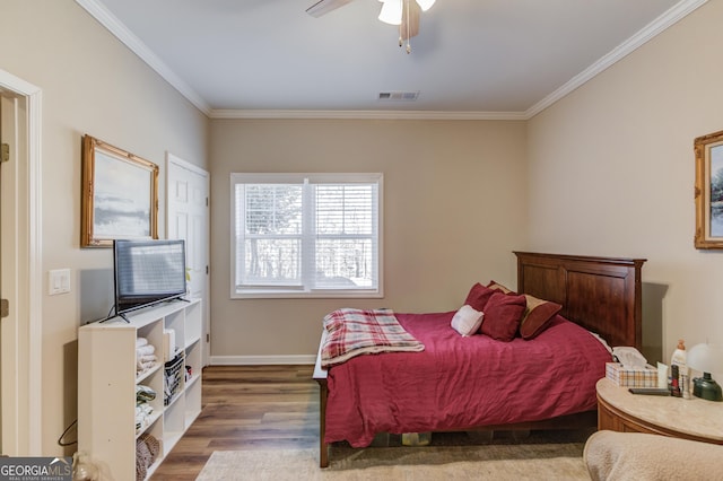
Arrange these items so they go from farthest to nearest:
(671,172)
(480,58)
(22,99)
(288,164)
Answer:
1. (288,164)
2. (480,58)
3. (671,172)
4. (22,99)

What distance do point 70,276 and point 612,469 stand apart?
2.54 metres

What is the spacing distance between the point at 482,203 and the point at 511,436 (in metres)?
2.35

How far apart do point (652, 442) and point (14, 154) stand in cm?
277

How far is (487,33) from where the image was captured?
2.35 meters

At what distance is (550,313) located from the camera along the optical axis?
99.1 inches

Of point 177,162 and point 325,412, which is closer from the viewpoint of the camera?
point 325,412

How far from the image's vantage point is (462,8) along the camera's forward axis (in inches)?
82.4

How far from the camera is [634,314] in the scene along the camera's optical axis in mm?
2156

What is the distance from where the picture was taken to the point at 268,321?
3846 mm

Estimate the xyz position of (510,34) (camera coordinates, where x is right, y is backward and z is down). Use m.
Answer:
(1.02, -2.37, -1.42)

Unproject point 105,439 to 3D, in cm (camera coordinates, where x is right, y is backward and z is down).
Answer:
(-138, -185, 107)

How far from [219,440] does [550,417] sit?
2.22 metres

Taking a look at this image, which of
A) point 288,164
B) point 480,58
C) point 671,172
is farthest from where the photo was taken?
point 288,164

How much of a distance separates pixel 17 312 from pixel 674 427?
9.83 ft

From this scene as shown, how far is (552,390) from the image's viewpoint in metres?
2.19

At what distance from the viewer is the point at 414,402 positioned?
2158 mm

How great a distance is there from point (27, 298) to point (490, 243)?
12.5 ft

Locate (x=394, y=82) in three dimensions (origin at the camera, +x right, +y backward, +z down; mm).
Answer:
(301, -3104, -1425)

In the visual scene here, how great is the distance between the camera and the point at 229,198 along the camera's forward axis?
3842mm

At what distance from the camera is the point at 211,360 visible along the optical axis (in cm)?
382

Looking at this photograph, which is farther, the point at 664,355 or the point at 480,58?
the point at 480,58

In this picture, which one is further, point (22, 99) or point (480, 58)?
point (480, 58)
